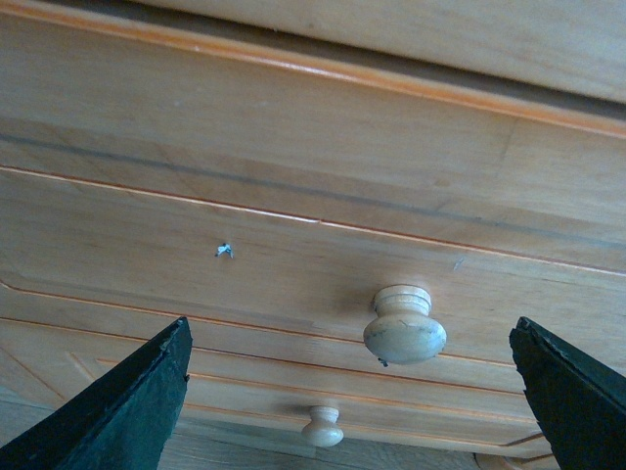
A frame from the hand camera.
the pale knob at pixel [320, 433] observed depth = 0.230 m
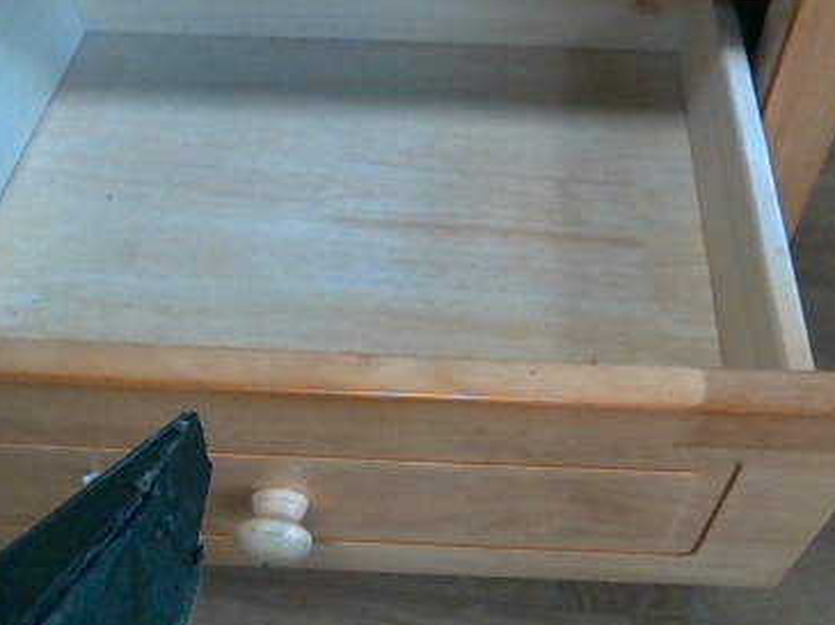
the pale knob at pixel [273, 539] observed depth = 0.281 m
